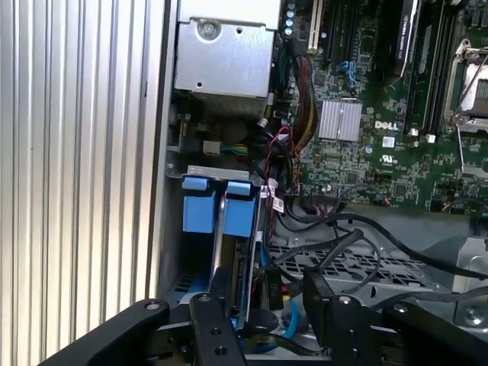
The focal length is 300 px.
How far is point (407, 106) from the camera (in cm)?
33.6
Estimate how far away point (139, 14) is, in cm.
35.7
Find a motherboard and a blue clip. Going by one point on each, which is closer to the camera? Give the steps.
Motherboard: at (425, 162), depth ≈ 34.4 cm
Blue clip: at (239, 210), depth ≈ 21.8 cm
Depths: 21.8 < 34.4
Answer: blue clip
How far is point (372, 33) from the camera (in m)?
0.329
